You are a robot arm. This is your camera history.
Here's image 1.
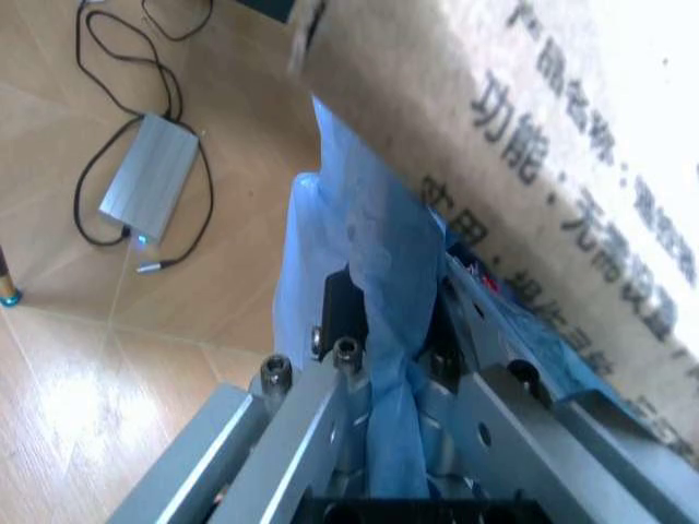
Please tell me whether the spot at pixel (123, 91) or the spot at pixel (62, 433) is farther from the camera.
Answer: spot at pixel (123, 91)
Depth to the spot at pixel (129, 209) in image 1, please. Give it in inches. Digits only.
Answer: 32.8
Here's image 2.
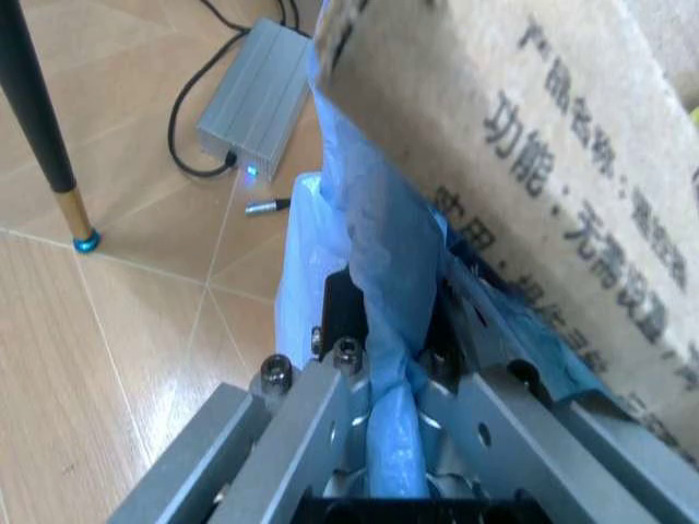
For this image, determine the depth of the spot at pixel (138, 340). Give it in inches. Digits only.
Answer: 19.2
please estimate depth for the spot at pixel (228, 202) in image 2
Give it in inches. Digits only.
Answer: 23.1
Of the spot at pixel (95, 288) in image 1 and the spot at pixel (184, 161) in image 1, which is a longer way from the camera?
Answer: spot at pixel (184, 161) in image 1
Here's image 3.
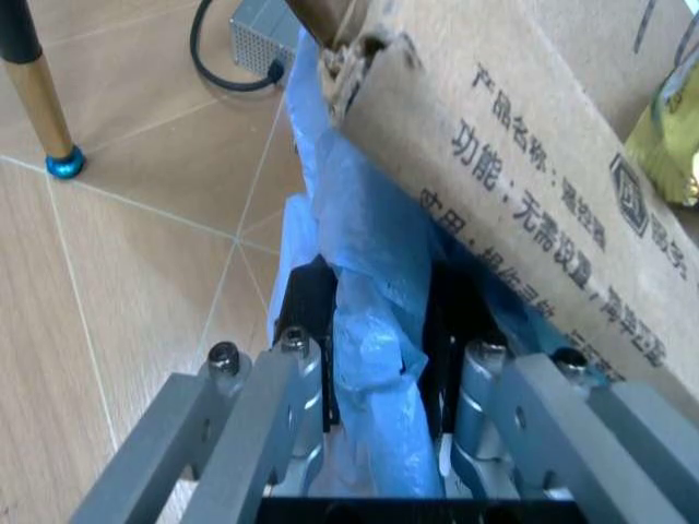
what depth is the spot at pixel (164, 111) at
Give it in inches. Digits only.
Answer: 15.7
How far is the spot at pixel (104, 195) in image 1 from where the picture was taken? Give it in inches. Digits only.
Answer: 33.8
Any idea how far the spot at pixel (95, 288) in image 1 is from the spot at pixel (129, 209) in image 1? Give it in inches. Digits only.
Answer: 6.1
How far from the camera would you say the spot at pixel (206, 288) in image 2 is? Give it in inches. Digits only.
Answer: 20.9
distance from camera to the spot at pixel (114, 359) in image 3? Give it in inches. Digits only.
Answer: 11.8
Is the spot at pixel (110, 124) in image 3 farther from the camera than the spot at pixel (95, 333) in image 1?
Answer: No.
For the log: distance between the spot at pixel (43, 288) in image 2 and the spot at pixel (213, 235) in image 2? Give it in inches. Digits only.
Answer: 9.1
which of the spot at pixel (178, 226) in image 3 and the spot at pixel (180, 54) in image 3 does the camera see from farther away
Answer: spot at pixel (180, 54) in image 3
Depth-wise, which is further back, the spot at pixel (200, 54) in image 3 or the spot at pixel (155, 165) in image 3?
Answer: spot at pixel (200, 54) in image 3
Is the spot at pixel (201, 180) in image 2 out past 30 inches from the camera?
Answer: No.
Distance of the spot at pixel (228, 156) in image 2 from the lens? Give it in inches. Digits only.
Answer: 23.4
